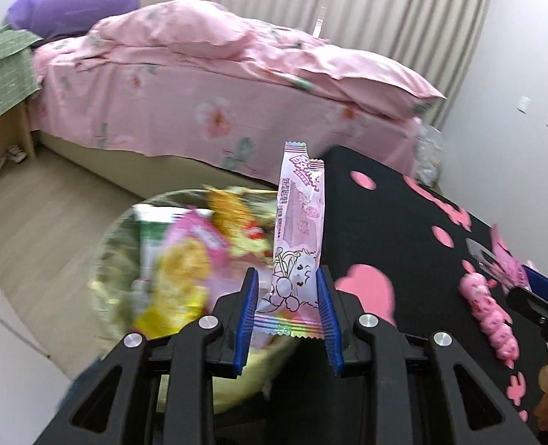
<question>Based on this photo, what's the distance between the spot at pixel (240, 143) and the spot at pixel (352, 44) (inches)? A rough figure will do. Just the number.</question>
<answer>75</answer>
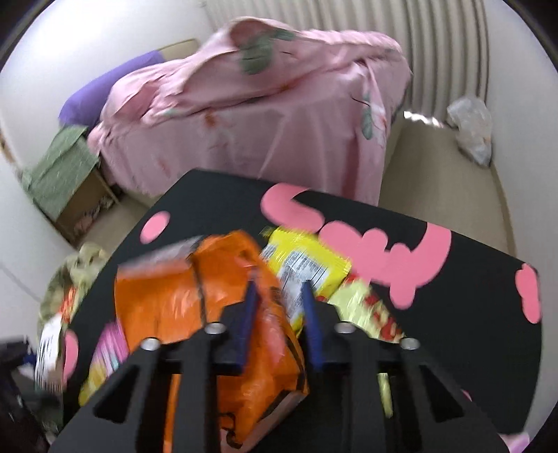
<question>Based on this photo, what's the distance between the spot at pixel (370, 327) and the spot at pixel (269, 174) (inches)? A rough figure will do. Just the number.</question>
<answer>9</answer>
